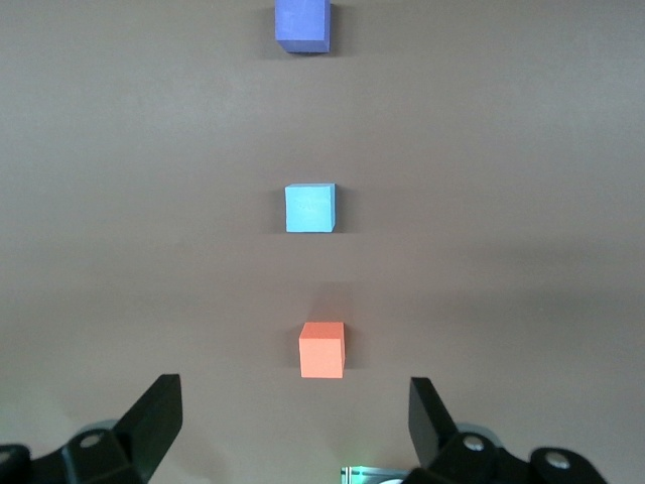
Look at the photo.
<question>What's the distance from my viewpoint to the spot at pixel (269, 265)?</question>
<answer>59.8 centimetres</answer>
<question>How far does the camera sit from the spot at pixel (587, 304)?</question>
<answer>55.9 centimetres</answer>
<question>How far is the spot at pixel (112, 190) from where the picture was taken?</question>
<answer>59.6 centimetres</answer>
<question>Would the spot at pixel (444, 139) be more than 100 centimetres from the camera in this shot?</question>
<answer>No</answer>
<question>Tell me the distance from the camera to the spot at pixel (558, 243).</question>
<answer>54.4 centimetres</answer>
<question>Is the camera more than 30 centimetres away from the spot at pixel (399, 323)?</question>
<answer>Yes</answer>
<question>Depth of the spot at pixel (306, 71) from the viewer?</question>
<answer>52.9 centimetres</answer>
